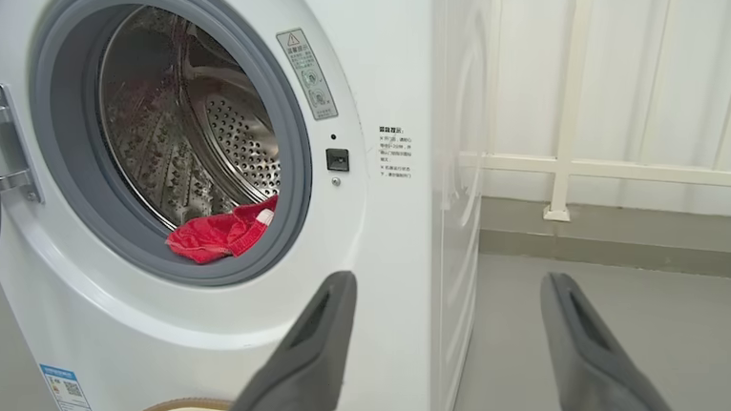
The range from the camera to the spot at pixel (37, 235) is 65 centimeters.
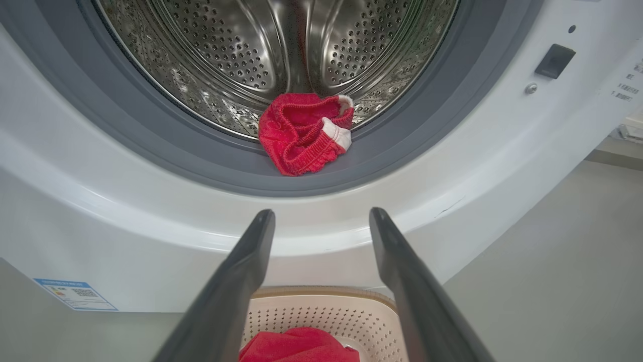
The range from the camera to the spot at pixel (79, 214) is 22 centimeters.
